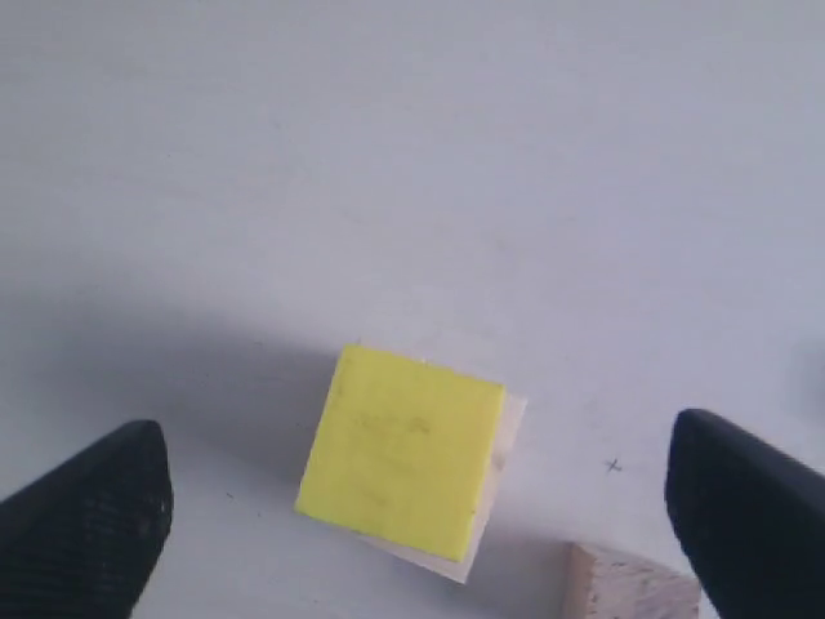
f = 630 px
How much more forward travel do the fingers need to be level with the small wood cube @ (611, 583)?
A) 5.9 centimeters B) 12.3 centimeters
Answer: B) 12.3 centimeters
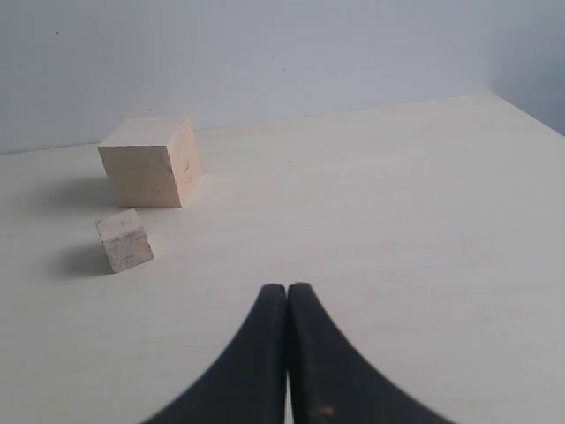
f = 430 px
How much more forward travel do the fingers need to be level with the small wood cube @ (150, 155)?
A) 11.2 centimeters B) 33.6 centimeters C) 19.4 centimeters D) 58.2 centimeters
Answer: B) 33.6 centimeters
